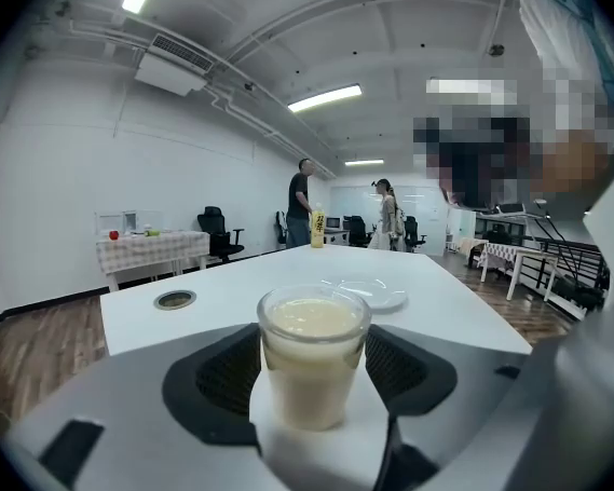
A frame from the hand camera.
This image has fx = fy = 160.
The dish at (367, 292): more than 10 cm from the lens or not? Return JSON. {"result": true}
What's the distance to the point at (336, 259) from the camera position (centimeters)? Return JSON. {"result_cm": 56}
Between the dish at (367, 292) and the point at (336, 259), what's the distance (centimeters)? Return JSON. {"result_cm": 28}
Determine whether the point at (273, 207) is positioned at a distance of less than 700 cm from the camera. Return JSON. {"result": true}
